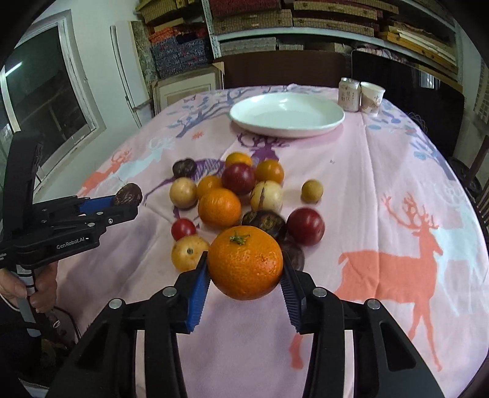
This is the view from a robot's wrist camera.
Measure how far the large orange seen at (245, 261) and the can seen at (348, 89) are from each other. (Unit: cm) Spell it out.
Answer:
Fifty-one centimetres.
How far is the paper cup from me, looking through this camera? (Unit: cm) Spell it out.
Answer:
Thirty-three centimetres.
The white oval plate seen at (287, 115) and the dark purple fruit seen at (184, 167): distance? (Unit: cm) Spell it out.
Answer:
Twenty-eight centimetres.
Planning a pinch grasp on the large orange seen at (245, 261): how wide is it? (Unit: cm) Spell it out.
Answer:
Four centimetres.
